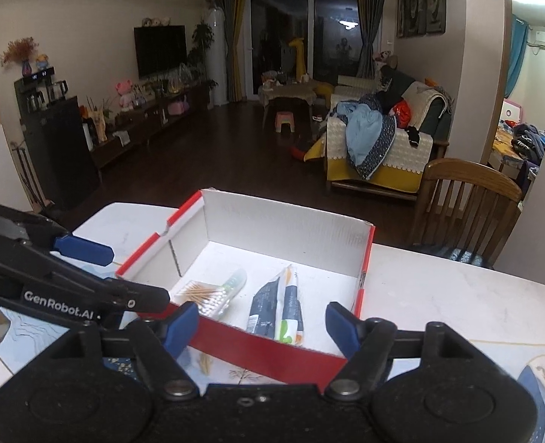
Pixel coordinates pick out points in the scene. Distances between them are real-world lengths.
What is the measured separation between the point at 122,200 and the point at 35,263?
2228mm

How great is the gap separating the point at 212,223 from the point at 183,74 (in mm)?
3900

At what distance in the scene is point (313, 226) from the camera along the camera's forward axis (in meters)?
0.412

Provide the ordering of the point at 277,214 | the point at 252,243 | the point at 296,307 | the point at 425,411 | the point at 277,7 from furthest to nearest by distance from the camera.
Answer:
the point at 277,7 → the point at 252,243 → the point at 277,214 → the point at 296,307 → the point at 425,411

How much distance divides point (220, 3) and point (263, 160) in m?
3.263

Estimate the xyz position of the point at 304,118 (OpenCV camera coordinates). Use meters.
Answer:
(0.391, -1.256, 3.264)

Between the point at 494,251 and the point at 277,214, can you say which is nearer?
the point at 277,214

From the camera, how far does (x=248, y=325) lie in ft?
1.111

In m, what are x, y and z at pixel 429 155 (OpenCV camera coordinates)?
(1.000, -0.434, 1.567)

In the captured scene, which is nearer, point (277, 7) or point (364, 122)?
point (364, 122)

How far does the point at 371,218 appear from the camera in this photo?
1763 millimetres

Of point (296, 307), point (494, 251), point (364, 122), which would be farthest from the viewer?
point (364, 122)

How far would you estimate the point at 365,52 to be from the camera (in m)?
3.665

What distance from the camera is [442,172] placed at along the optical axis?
0.819m

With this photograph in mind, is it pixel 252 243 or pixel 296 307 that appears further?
pixel 252 243

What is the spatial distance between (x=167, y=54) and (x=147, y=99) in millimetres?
792

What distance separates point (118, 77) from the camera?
249.8 cm

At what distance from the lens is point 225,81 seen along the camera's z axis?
423.2cm

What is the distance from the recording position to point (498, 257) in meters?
0.882

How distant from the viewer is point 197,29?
3.439 meters

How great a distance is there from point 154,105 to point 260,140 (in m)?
1.370

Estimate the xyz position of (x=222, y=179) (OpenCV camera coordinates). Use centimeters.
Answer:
(-40.4, -33.9, 223.5)

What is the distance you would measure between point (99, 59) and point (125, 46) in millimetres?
446
